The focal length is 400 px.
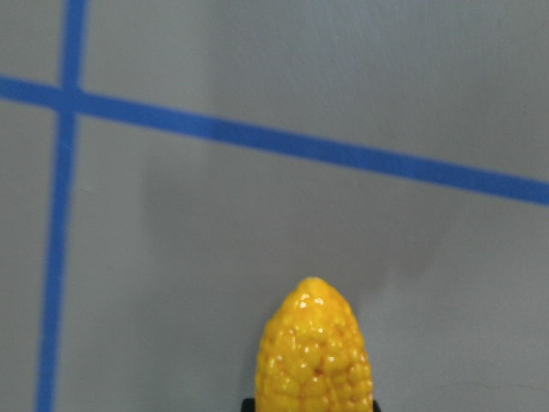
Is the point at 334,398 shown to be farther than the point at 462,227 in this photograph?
No

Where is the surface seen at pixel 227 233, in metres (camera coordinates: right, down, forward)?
(-0.021, 0.013, 0.181)

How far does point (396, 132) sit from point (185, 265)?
11.2 cm

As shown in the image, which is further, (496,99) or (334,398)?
(496,99)

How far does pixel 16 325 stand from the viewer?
0.647ft

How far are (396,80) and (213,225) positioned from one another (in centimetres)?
10.2

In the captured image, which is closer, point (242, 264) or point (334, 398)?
point (334, 398)

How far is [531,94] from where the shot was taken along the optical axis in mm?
165

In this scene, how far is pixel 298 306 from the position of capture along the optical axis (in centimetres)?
14.6

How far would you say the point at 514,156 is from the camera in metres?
0.170

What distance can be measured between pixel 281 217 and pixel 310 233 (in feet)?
0.049

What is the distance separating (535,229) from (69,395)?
0.239 metres

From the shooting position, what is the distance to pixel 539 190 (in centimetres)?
17.3

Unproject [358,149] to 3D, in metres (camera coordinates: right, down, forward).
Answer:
(0.037, -0.024, 0.173)

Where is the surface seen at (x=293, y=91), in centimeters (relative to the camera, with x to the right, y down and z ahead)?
(0.8, -4.9, 17.0)

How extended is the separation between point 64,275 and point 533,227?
219 millimetres

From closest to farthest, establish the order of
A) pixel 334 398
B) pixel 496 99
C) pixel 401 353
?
pixel 334 398
pixel 496 99
pixel 401 353

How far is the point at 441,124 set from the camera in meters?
0.169

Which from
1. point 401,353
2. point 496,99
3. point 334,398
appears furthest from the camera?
point 401,353

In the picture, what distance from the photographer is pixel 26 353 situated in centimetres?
19.9

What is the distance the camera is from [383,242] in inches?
7.02

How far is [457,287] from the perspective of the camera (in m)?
0.181

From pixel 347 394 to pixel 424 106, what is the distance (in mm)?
118
